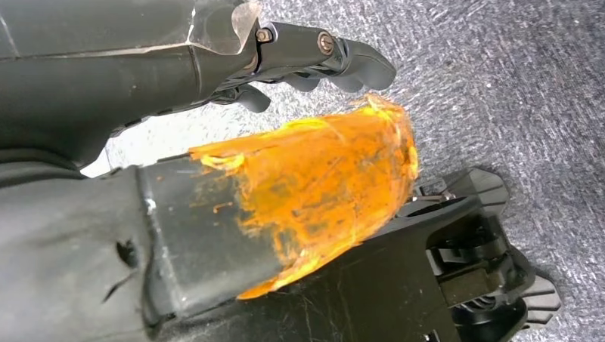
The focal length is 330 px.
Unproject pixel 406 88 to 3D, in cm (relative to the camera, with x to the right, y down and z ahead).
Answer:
(18.0, -14.3, 56.7)

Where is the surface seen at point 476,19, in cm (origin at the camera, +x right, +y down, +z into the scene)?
(26.6, -23.3, 49.9)

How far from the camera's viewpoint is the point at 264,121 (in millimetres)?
729

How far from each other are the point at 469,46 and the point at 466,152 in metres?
0.17

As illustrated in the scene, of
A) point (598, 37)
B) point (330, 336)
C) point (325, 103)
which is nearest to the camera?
point (330, 336)

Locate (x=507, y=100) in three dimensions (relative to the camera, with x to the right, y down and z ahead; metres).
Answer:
(0.306, -0.105, 0.484)

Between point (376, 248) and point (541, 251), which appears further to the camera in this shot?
point (541, 251)

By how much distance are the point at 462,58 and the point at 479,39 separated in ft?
0.11

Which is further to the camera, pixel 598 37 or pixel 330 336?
pixel 598 37

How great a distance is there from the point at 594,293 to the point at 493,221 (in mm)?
405

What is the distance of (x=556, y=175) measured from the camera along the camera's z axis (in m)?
0.46

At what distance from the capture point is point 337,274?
0.14m

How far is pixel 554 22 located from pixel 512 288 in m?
0.44

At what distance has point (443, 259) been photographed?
213mm

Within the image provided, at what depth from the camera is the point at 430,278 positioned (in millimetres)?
165

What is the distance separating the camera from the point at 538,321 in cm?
46.8

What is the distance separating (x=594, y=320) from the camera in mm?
446

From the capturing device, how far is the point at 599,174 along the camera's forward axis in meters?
0.43

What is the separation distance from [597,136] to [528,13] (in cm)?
19.4

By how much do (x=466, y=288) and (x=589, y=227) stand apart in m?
0.41

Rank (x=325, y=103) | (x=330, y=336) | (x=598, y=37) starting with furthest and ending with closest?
(x=325, y=103), (x=598, y=37), (x=330, y=336)

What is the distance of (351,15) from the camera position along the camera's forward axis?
60.7 centimetres
